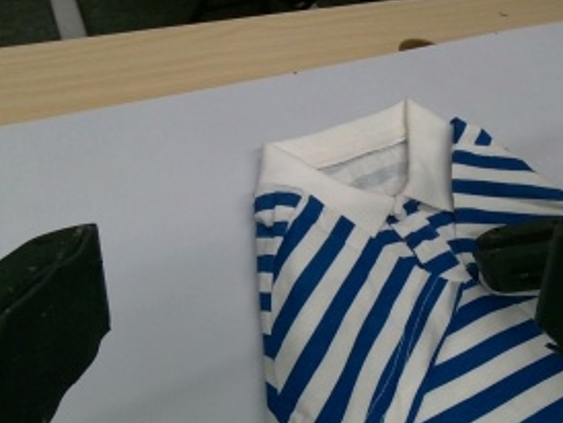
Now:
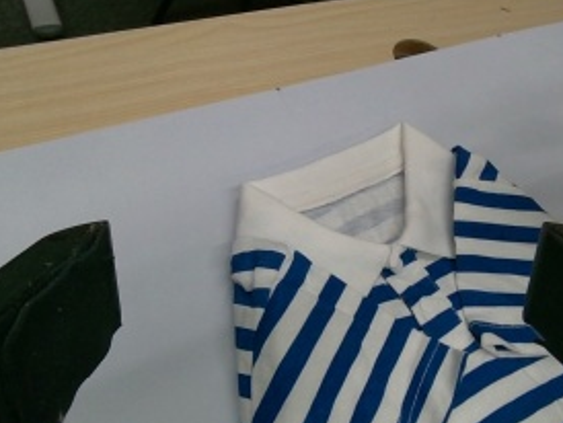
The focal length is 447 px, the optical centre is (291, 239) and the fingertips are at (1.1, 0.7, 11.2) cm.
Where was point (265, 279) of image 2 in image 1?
[284, 214]
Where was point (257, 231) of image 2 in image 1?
[277, 179]
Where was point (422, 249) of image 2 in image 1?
[423, 201]
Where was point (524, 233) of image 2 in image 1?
[514, 189]
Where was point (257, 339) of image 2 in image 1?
[277, 263]
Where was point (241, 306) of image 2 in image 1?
[262, 239]
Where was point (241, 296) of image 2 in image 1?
[263, 232]
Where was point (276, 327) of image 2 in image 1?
[292, 253]
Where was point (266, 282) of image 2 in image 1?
[284, 216]
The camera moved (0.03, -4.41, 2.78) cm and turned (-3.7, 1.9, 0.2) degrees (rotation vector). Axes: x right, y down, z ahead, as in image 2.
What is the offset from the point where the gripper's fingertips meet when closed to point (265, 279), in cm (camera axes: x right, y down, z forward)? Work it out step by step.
Match in image 1: (284, 214)
Lens distortion: small
Corrected for the turn = (284, 214) rotated by (3.7, -1.9, -0.2) degrees = (269, 185)
Disparity in y = 185 − 279 = -94 px
Pixels from centre = 185 − 239 = -54 px
Depth = (focal length × move down − pixels from centre × move ahead) / disparity = (447 × (-4.41) − (-54) × 2.78) / (-94) = (-1971.27 − (-150.12)) / (-94) = -1821.15 / (-94) = 19.4 cm
Right of the camera = (x − centre x) × depth / focal length = (265 − 291) × 19.4 / 447 = -1.1 cm
Down from the camera = (y − centre y) × depth / focal length = (279 − 239) × 19.4 / 447 = 1.7 cm
Offset = (right, down, depth) − fingertips = (-1.1, 1.7, 19.4) − (1.1, 0.7, 11.2) = (-2.2, 1.0, 8.2) cm
Between the fingers? no
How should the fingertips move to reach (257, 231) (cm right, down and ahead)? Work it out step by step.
Match in image 1: (277, 179)
Lens distortion: small
Corrected for the turn = (277, 179) rotated by (3.7, -1.9, -0.2) degrees = (262, 149)
Disparity in y = 149 − 231 = -82 px
Pixels from centre = 149 − 239 = -90 px
Depth = (focal length × move down − pixels from centre × move ahead) / disparity = (447 × (-4.41) − (-90) × 2.78) / (-82) = (-1971.27 − (-250.2)) / (-82) = -1721.07 / (-82) = 21.0 cm
Right of the camera = (x − centre x) × depth / focal length = (257 − 291) × 21.0 / 447 = -1.6 cm
Down from the camera = (y − centre y) × depth / focal length = (231 − 239) × 21.0 / 447 = -0.4 cm
Offset = (right, down, depth) − fingertips = (-1.6, -0.4, 21.0) − (1.1, 0.7, 11.2) = (-2.7, -1.1, 9.8) cm
Between the fingers? no
